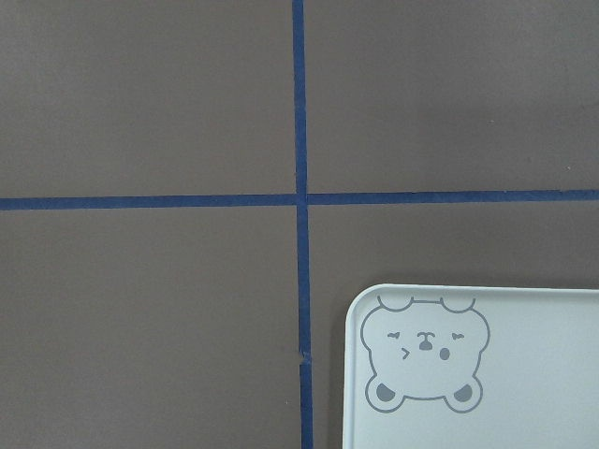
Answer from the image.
the surface at (17, 144) distance from lens: 37.0 cm
the surface at (341, 325) observed depth: 37.7 cm
the surface at (148, 371) distance from lens: 36.7 cm
distance camera to the surface at (384, 299): 37.9 cm
the surface at (540, 249) camera distance: 39.1 cm
depth at the surface at (200, 340): 37.1 cm
distance from camera to the surface at (577, 101): 40.0 cm
